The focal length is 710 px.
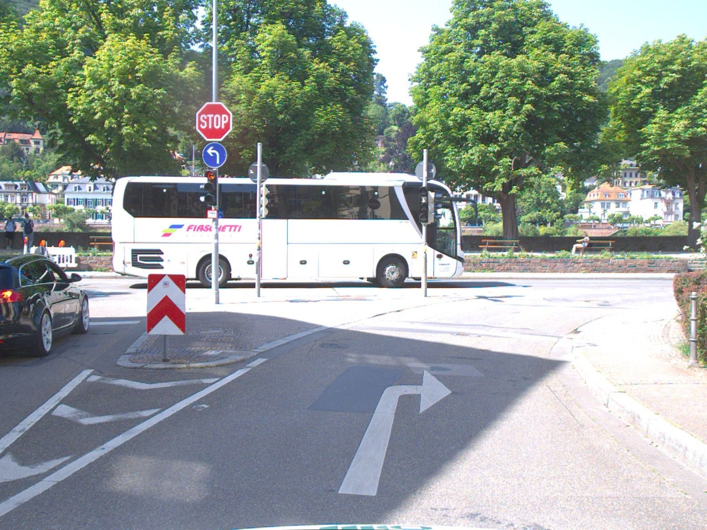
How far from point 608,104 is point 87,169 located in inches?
1137

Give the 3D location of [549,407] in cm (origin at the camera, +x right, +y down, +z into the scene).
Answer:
(202, 140, 740)

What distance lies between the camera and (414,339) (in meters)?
12.6

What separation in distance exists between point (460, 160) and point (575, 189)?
21.7ft

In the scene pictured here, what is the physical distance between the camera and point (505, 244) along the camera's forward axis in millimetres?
42314

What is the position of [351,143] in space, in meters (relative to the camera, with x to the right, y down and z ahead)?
(-0.12, -5.88, 36.30)

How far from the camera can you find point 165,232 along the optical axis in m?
23.2

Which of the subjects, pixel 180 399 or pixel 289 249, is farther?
pixel 289 249

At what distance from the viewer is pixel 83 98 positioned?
32.1 metres

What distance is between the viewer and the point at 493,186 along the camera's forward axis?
41494 mm

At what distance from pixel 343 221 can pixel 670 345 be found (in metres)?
14.4

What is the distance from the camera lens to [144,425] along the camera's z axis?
20.8ft

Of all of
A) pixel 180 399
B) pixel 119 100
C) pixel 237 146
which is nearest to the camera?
pixel 180 399

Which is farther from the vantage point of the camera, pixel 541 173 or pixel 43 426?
pixel 541 173

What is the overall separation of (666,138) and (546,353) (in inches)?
1291

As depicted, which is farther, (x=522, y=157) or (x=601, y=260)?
(x=522, y=157)

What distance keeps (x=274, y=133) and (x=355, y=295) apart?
15750 millimetres

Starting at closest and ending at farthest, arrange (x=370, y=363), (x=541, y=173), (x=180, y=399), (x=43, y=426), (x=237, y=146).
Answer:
1. (x=43, y=426)
2. (x=180, y=399)
3. (x=370, y=363)
4. (x=237, y=146)
5. (x=541, y=173)

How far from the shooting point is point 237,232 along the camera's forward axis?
77.5ft

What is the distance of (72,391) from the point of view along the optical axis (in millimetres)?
7853

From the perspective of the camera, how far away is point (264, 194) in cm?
2003

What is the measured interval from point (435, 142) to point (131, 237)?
26.3m

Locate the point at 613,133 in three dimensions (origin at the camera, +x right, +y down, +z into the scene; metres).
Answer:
(14.83, -7.13, 40.92)
